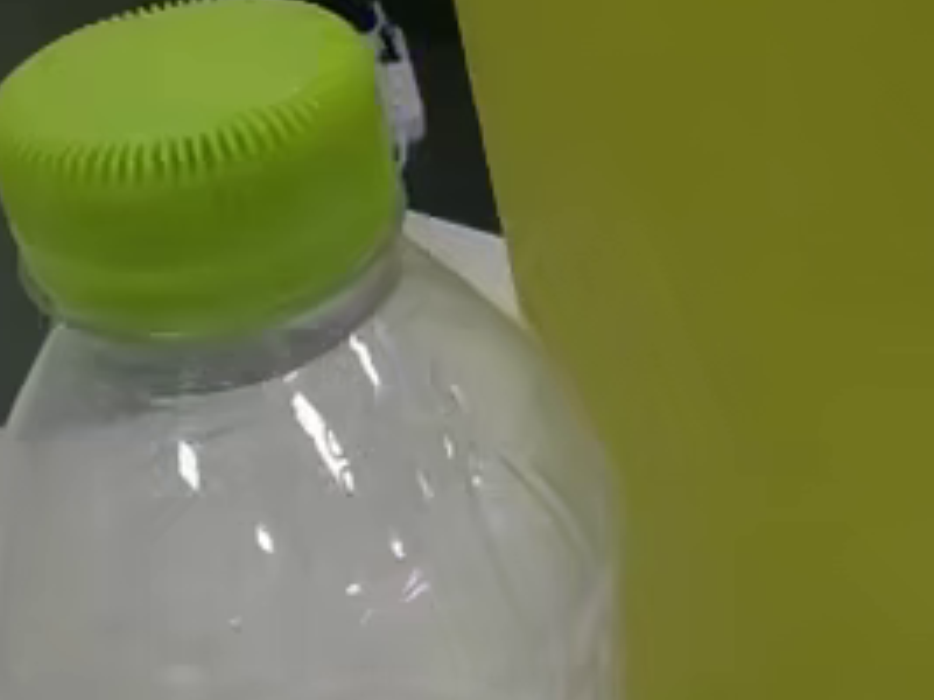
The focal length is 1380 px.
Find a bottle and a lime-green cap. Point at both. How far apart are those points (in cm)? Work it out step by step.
Bottle: at (320, 607), depth ≈ 11.4 cm
Lime-green cap: at (208, 166), depth ≈ 9.8 cm
Offset across the image ≈ 3.4 cm
Depth offset = 11.4 - 9.8 = 1.6 cm
Straight-line distance = √(offset across the image² + depth offset²) = √(3.4² + 1.6²) = 3.8 cm
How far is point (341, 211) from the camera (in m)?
0.11
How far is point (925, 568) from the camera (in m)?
0.20
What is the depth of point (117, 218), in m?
0.10
